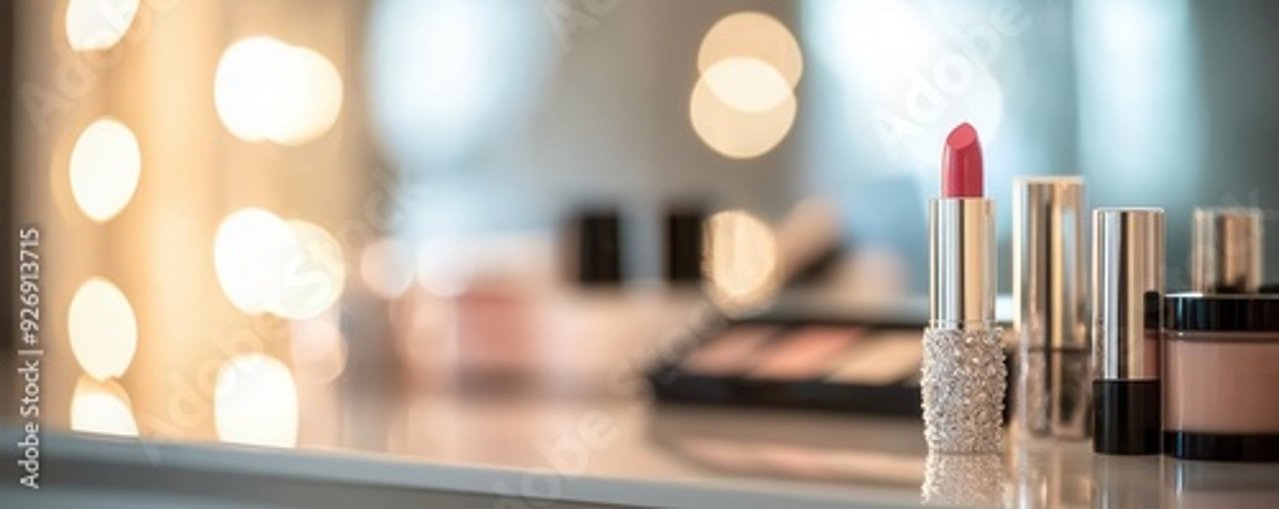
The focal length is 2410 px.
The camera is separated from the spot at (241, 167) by 115.2 centimetres.
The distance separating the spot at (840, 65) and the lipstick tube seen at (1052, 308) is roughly 25.3 centimetres.
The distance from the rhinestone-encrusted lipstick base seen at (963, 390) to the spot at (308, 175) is 48.1 centimetres.
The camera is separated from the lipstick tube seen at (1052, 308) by 80.1 centimetres.
